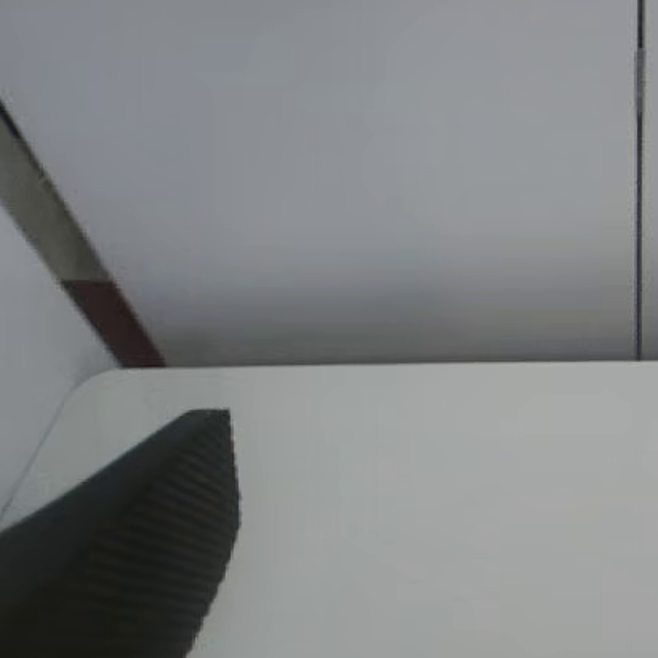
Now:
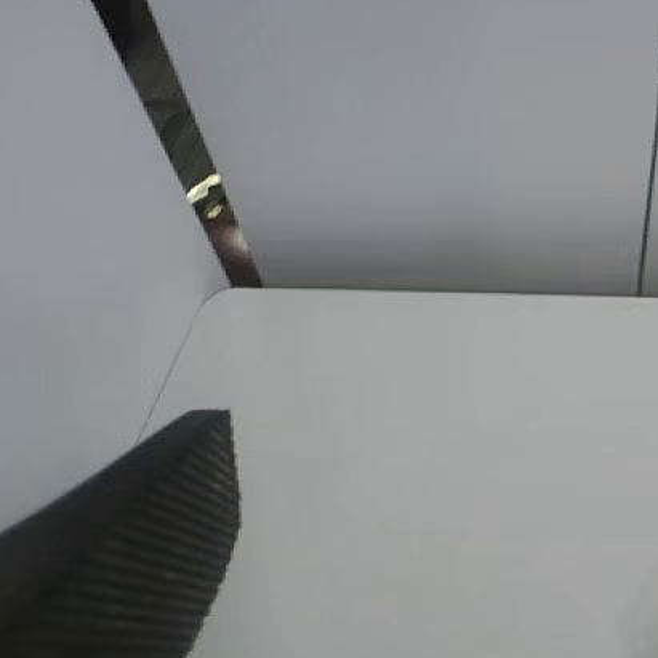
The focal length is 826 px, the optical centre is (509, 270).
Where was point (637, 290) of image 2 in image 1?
[636, 355]
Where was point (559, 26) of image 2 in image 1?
[508, 12]
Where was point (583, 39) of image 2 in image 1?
[542, 29]
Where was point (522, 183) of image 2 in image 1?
[477, 229]
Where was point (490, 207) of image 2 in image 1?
[439, 261]
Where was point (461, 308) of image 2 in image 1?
[400, 395]
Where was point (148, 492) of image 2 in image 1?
on the gripper
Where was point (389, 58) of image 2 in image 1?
[283, 63]
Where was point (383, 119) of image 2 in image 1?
[286, 148]
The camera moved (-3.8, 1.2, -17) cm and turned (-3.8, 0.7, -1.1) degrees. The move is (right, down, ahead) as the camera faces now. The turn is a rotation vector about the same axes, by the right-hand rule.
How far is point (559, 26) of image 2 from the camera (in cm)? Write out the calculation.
Same point in image 1: (508, 12)
Lens distortion: small
With the camera's turn undone = (508, 12) rotated by (3.8, -0.7, 1.1) degrees = (503, -50)
Parallax in y = -50 - 26 = -76 px
Pixels from centre = -50 - 270 = -320 px
Depth = (focal length × move down - pixels from centre × move ahead) / parallax = (826 × 1.2 - (-320) × (-17)) / (-76) = (991.2 - 5440) / (-76) = -4448.8 / (-76) = 58.5 cm
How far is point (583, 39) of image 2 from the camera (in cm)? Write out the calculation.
Same point in image 1: (542, 29)
Lens distortion: small
With the camera's turn undone = (542, 29) rotated by (3.8, -0.7, 1.1) degrees = (538, -31)
Parallax in y = -31 - 39 = -70 px
Pixels from centre = -31 - 270 = -301 px
Depth = (focal length × move down - pixels from centre × move ahead) / parallax = (826 × 1.2 - (-301) × (-17)) / (-70) = (991.2 - 5117) / (-70) = -4125.8 / (-70) = 58.9 cm
